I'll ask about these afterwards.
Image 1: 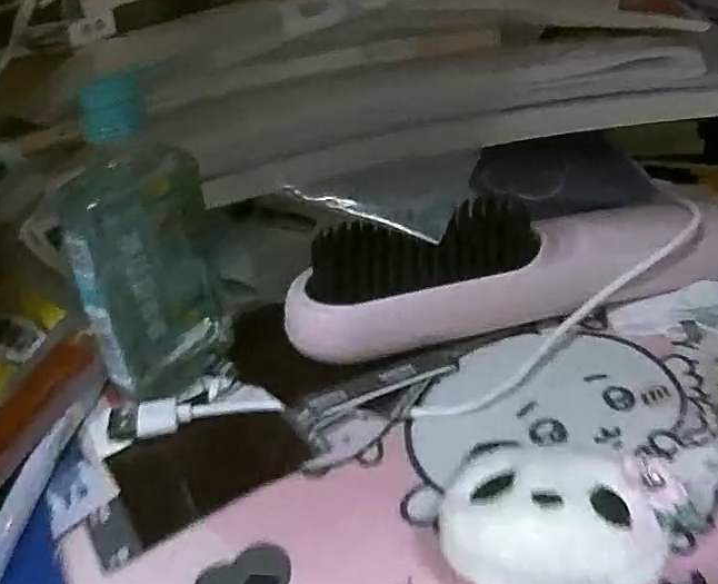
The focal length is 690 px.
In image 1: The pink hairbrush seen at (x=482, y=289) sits 0.238 metres from the camera.
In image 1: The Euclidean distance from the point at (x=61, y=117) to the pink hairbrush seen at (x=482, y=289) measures 0.217 metres.
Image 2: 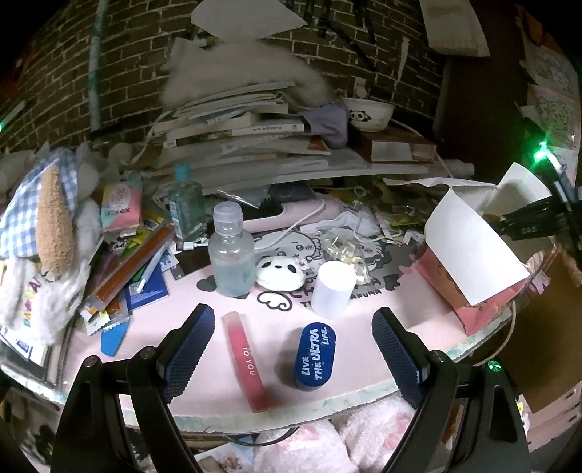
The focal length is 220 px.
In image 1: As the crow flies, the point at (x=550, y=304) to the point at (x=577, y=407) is 0.044 metres.
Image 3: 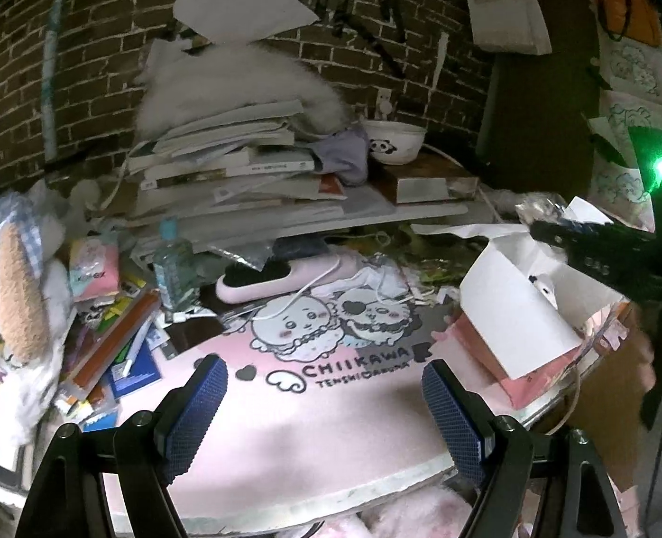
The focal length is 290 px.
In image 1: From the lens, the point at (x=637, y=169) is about 0.292 metres away.
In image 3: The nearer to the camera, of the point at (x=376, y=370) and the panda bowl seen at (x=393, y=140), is the point at (x=376, y=370).
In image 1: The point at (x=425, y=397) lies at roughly 0.231 metres from the camera.
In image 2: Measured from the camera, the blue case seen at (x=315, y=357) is 0.175 metres away.
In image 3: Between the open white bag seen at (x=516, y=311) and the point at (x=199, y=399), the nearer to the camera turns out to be the point at (x=199, y=399).
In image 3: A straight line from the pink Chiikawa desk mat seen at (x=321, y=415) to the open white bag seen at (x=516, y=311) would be 0.204 metres long.
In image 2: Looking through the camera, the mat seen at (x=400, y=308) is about 0.250 metres away.
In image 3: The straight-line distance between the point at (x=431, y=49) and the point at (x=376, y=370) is 0.799 metres.
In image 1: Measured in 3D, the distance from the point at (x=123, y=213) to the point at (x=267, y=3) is 0.118 metres.
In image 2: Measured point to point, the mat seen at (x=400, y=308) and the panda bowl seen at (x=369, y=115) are 0.340 metres apart.
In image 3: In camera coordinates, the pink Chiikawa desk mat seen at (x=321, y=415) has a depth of 0.244 metres.
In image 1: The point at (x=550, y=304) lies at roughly 0.245 metres from the camera.
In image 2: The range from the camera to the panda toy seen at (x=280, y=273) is 0.244 metres.
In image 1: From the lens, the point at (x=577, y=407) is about 0.218 metres away.
